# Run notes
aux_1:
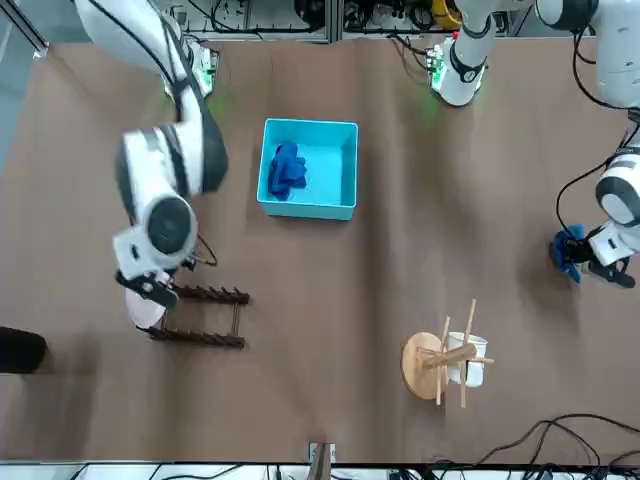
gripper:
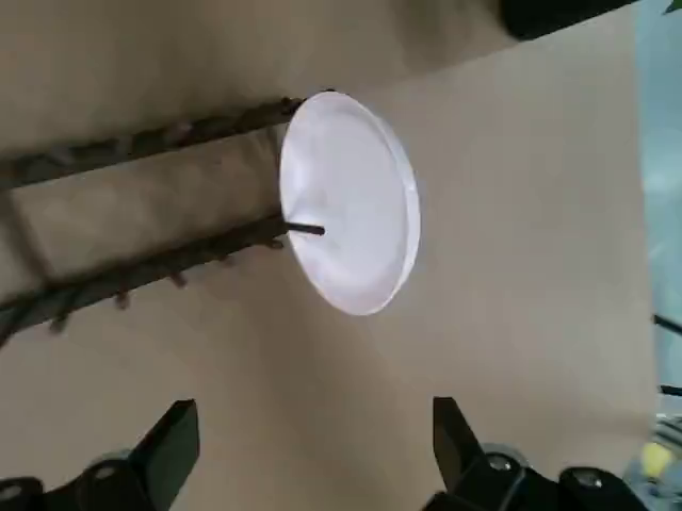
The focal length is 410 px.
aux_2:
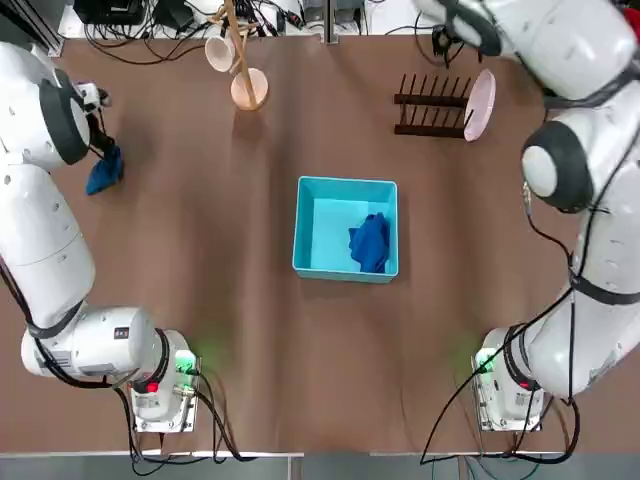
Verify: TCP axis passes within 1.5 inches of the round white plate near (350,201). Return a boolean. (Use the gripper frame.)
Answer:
false
